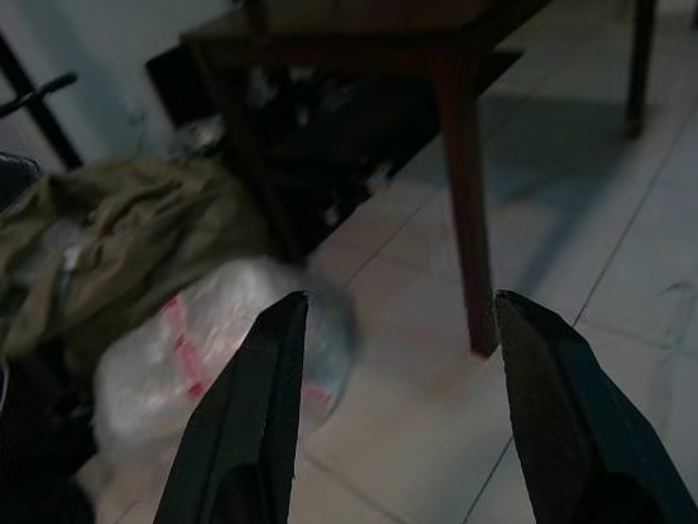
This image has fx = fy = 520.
From this vantage point, how far off is the surface at column 683, row 295? Reply in plain English.
Roughly 105.5 centimetres.
What distance is the surface at column 529, row 284 from the camera at? Reply in plain English.
Roughly 118.6 centimetres from the viewpoint.
Could you tell me how far apart the surface at column 240, row 283 and the surface at column 266, row 274 really are? Reply in plain English.
Around 5.8 centimetres, point to point.
Distance of the surface at column 242, row 408 from camera < 20 centimetres? (yes/no)
Yes
